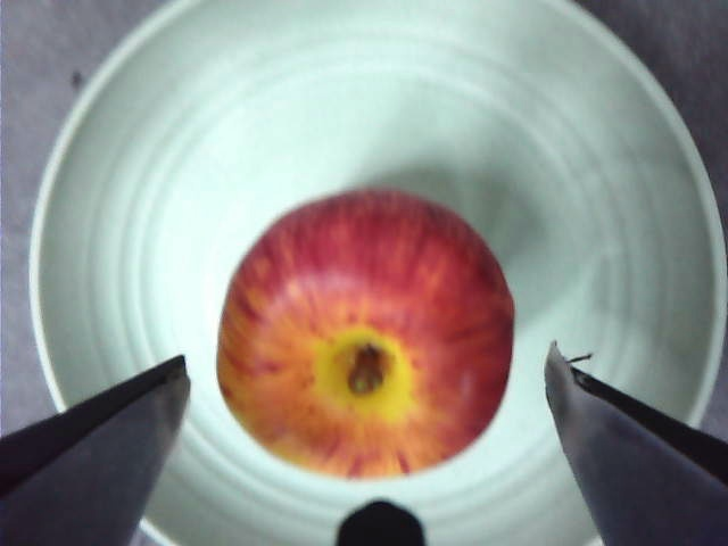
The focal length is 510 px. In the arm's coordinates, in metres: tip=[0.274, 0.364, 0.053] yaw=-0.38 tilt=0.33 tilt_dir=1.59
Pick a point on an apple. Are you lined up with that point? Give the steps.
Apple: pixel (365, 347)
Going straight down, the gripper lands at: (372, 370)
Offset right in the image ≈ 0.002 m
Offset up in the image ≈ 0.012 m
Image right, in the arm's axes = (cos(yaw), sin(yaw)) = (cos(-0.38), sin(-0.38)) = (0.929, -0.371)
Image up, in the arm's axes = (-sin(yaw), cos(yaw)) = (0.371, 0.929)
Move = offset right * image right + offset up * image up = 0.002 * (0.929, -0.371) + 0.012 * (0.371, 0.929) = (0.006, 0.010) m
Goal = tip + move = (0.274, 0.364) + (0.006, 0.010) = (0.280, 0.374) m
Length of the move = sqrt(0.006^2 + 0.010^2) = 0.012 m
Lined up (within 0.02 m)? 0.012 < 0.02, so yes
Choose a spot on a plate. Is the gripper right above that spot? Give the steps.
Plate: pixel (506, 110)
Going straight down, the gripper lands at: (372, 370)
Offset right in the image ≈ 0.034 m
Offset up in the image ≈ 0.073 m
Image right, in the arm's axes = (cos(yaw), sin(yaw)) = (cos(-0.38), sin(-0.38)) = (0.929, -0.371)
Image up, in the arm's axes = (-sin(yaw), cos(yaw)) = (0.371, 0.929)
Move = offset right * image right + offset up * image up = 0.034 * (0.929, -0.371) + 0.073 * (0.371, 0.929) = (0.059, 0.055) m
Goal = tip + move = (0.274, 0.364) + (0.059, 0.055) = (0.333, 0.419) m
Length of the move = sqrt(0.059^2 + 0.055^2) = 0.081 m
Lined up (within 0.02 m)? 0.081 >= 0.02, so no
